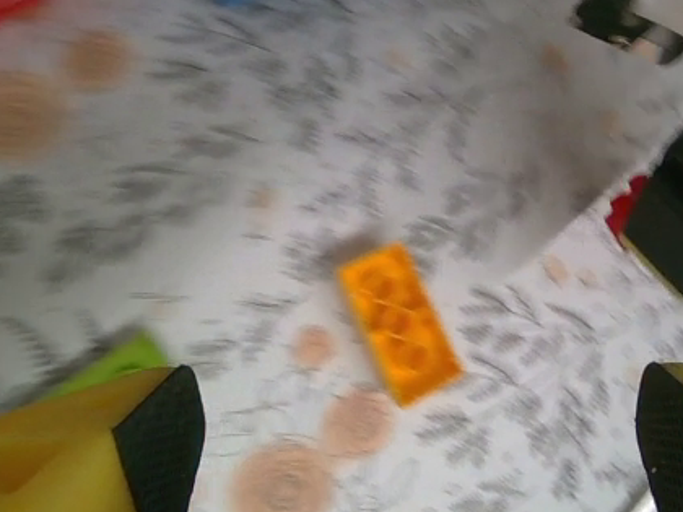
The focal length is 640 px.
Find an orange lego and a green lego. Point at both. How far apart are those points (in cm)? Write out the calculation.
Orange lego: pixel (397, 322), depth ~ 27.1 cm
Green lego: pixel (139, 355), depth ~ 24.9 cm
Gap in the image plane ~ 10.2 cm
Depth gap = 27.1 - 24.9 = 2.2 cm
Total distance = sqrt(gap in the image plane**2 + depth gap**2) = sqrt(10.2**2 + 2.2**2) = 10.4 cm
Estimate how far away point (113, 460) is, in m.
0.068
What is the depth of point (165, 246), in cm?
27.2
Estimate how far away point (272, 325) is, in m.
0.275
